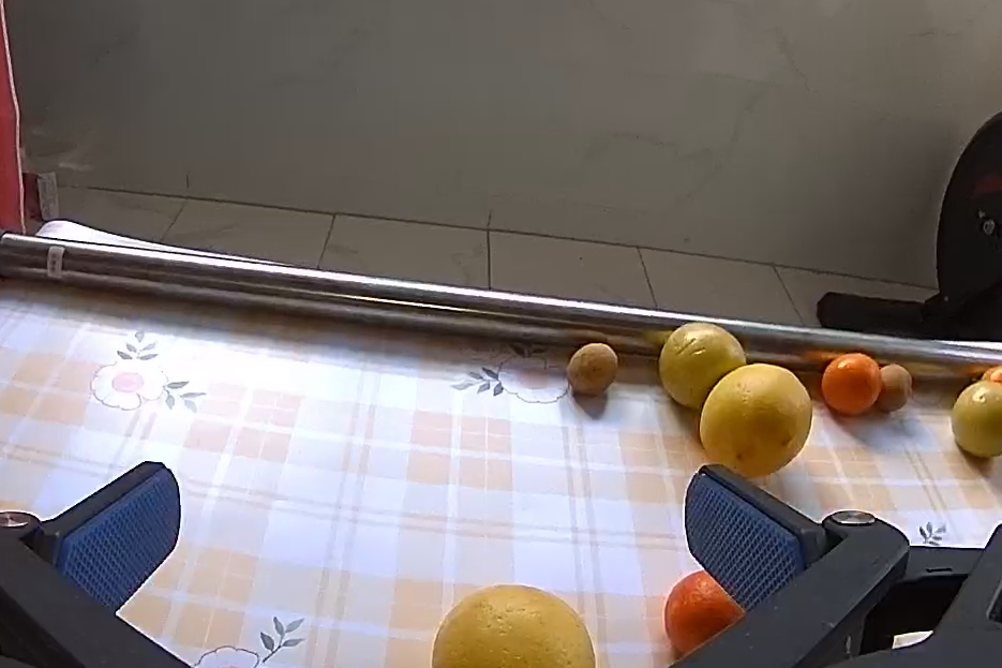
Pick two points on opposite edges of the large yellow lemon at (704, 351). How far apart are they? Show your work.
Real span ≈ 4.5 cm
Endpoints: (665, 390), (726, 330)
Apparent span = √((726 - 665)² + (390 - 330)²) = 86 px
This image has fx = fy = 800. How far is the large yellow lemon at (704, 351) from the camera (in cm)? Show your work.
Depth = focal length · real span / apparent span = 800 · 4.5 / 86 = 41.9 cm
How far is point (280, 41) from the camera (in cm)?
137.2
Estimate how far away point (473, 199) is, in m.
1.52
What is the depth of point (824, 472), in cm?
38.6
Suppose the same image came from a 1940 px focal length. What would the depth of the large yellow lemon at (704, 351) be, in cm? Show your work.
Depth = focal length · real span / apparent span = 1940 · 4.5 / 86 = 101.5 cm
